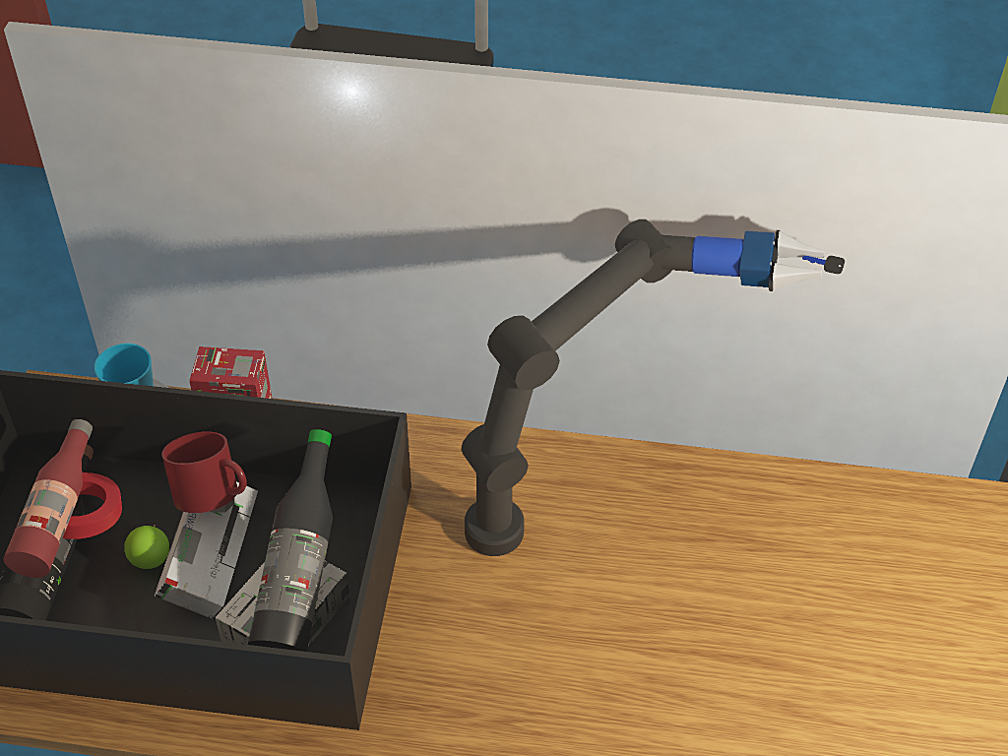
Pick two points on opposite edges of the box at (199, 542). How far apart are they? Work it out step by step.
True size ~ 8.9 cm
Edge pixels: (175, 534), (237, 555)
Size in pixels = sqrt((237 - 175)**2 + (555 - 534)**2) = 65 px
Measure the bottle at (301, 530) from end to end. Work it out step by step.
True size ~ 30.7 cm
Edge pixels: (277, 648), (322, 430)
Size in pixels = sqrt((322 - 277)**2 + (648 - 430)**2) = 223 px
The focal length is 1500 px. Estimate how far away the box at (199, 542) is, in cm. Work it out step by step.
Distance from the camera = focal length * true size / size in pixels = 1500 * 8.9 / 65 = 205.4 cm
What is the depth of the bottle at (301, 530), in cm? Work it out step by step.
Distance from the camera = focal length * true size / size in pixels = 1500 * 30.7 / 223 = 206.5 cm
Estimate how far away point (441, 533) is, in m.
2.158
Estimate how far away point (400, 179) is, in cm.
227.5
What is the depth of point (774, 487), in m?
2.216
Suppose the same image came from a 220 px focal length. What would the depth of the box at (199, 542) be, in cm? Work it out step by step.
Distance from the camera = focal length * true size / size in pixels = 220 * 8.9 / 65 = 30.1 cm
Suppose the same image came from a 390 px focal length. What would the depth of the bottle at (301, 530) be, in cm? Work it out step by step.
Distance from the camera = focal length * true size / size in pixels = 390 * 30.7 / 223 = 53.7 cm
